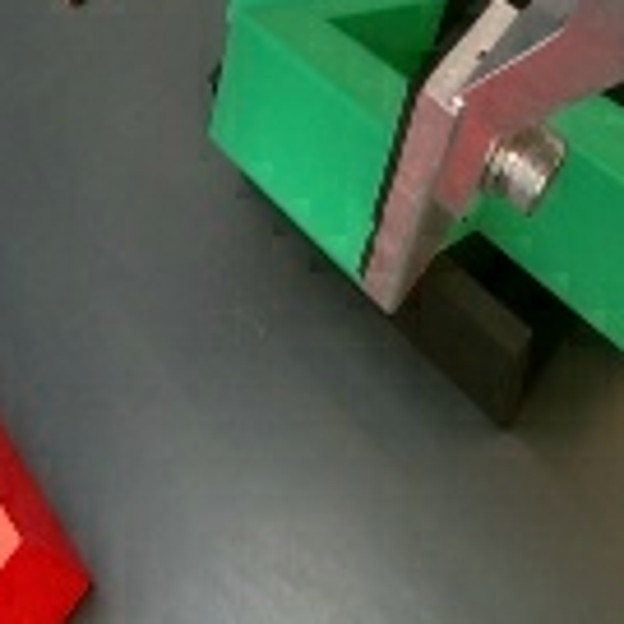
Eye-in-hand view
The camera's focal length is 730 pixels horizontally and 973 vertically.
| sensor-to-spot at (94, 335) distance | 27.5 cm |
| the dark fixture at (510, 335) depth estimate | 20.0 cm |
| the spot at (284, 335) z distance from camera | 26.3 cm |
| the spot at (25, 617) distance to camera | 21.7 cm |
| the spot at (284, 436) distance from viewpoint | 25.1 cm |
